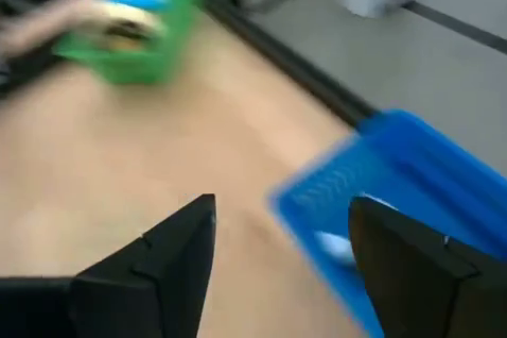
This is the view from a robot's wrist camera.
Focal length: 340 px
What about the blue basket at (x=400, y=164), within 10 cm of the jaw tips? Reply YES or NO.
NO

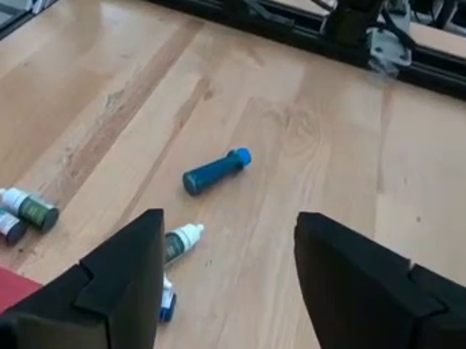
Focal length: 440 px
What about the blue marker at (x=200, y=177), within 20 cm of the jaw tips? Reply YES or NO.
NO

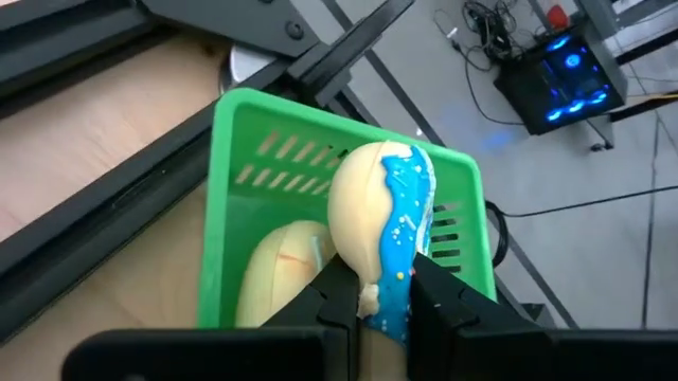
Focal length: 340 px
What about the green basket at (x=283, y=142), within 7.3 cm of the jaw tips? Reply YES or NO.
YES

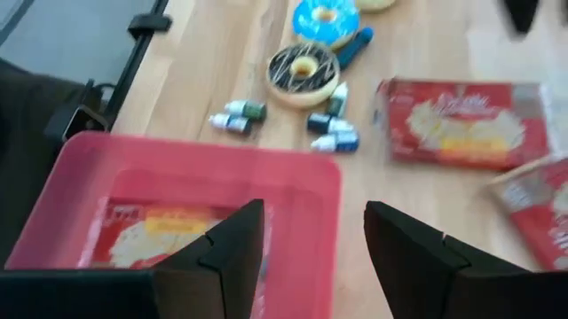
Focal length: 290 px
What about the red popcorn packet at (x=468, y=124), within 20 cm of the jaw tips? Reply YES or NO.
NO

